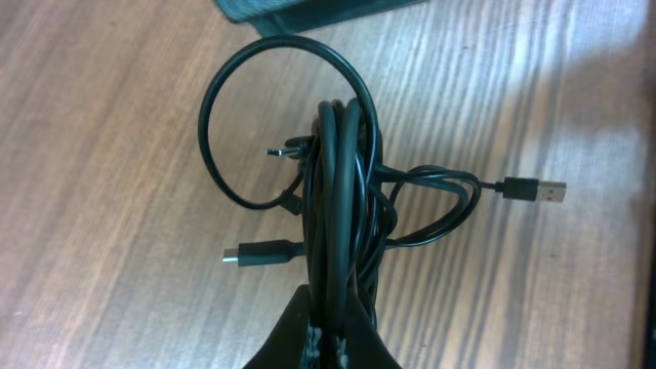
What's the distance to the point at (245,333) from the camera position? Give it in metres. 0.213
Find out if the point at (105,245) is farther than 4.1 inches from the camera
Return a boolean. True
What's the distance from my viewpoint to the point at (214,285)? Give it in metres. 0.218
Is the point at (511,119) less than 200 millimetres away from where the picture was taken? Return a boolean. False
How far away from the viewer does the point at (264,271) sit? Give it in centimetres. 22.1
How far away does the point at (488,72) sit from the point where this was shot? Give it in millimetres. 261
